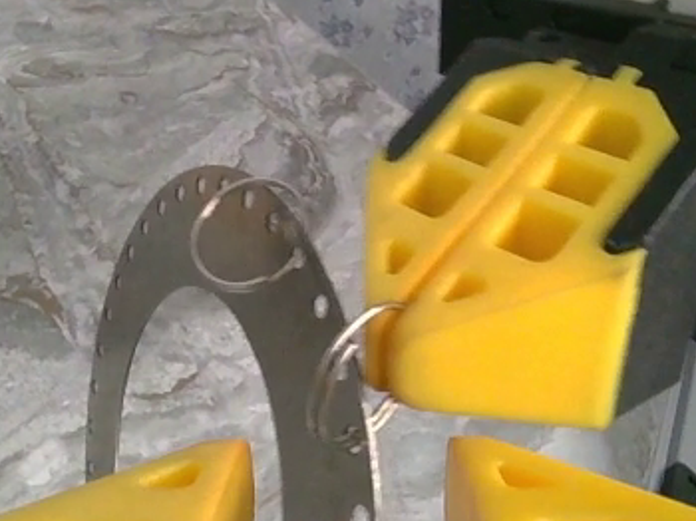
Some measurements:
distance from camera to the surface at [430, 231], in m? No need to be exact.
0.13 meters.

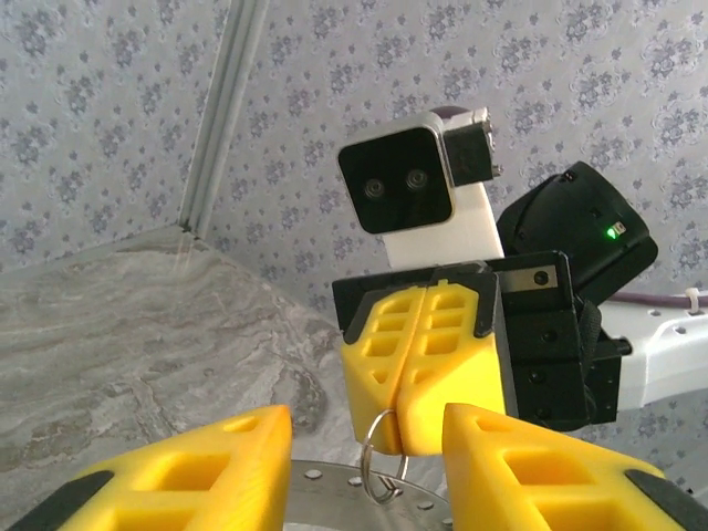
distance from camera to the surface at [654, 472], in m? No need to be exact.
0.06 meters.

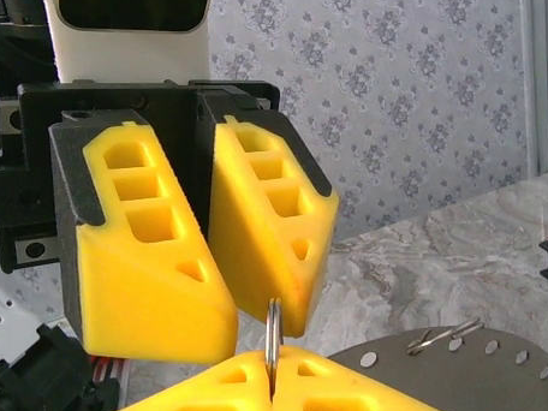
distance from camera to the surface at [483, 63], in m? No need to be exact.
0.75 meters.

